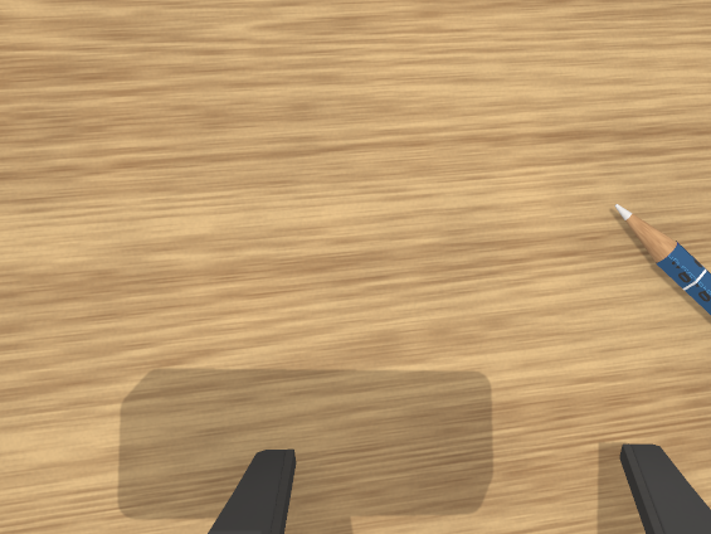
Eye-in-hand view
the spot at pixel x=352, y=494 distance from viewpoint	148 mm
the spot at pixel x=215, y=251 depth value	154 mm
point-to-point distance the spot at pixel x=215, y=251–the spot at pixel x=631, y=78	108 mm
